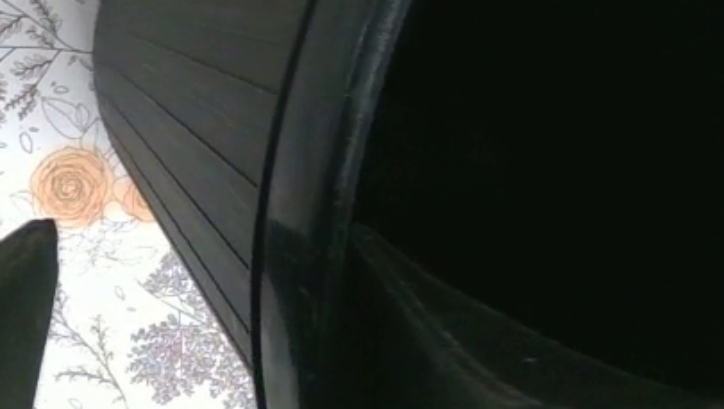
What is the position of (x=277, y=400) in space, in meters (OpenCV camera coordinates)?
(-0.013, 0.030, 0.119)

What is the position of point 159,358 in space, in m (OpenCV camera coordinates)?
(-0.105, 0.079, 0.391)

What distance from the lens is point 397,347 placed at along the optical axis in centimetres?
10.8

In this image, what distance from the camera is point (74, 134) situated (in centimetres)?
33.7

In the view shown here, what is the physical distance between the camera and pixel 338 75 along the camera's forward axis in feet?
0.32

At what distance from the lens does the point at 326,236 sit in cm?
10.5

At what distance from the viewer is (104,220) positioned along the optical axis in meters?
0.35

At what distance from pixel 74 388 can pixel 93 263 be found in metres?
0.06

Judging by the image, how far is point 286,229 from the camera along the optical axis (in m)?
0.11

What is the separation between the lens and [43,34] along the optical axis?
318 millimetres

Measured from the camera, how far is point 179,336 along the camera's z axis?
1.295ft

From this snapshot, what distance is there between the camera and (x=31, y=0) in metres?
0.31

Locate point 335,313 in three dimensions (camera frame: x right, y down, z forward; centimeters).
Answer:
(-0.4, 1.5, 11.1)

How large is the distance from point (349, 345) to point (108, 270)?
10.52 inches
